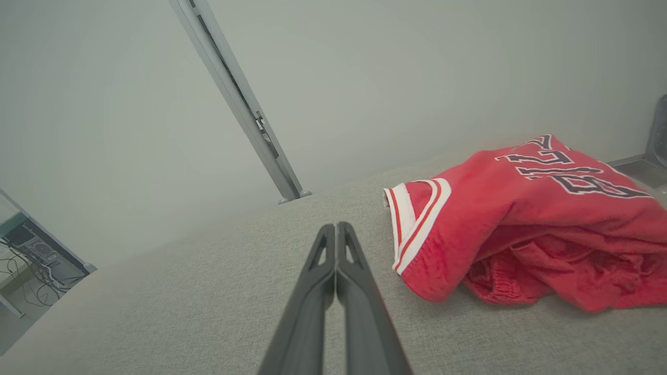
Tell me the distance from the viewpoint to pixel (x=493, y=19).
approximately 53 centimetres

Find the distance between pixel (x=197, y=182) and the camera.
approximately 80 centimetres

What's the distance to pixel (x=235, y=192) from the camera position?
approximately 82 centimetres

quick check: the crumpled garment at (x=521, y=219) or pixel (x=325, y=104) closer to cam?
the crumpled garment at (x=521, y=219)

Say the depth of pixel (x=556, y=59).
approximately 55 centimetres

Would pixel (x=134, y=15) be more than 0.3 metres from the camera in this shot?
yes

